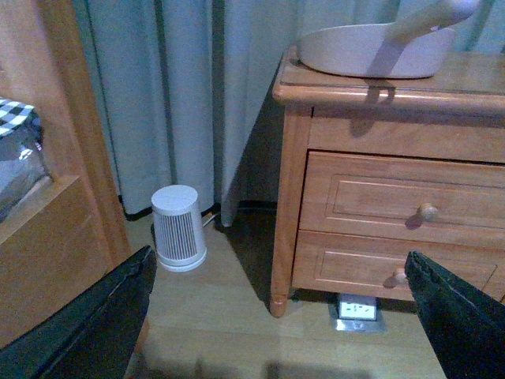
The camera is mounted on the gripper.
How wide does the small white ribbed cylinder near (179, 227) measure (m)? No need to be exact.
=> 0.12
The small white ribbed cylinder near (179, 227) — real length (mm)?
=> 221
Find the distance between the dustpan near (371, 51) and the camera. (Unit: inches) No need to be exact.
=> 16
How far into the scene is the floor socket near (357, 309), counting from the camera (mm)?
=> 666
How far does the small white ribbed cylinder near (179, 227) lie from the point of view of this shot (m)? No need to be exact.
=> 0.76
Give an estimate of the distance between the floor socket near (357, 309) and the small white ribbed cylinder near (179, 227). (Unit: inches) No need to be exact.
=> 17
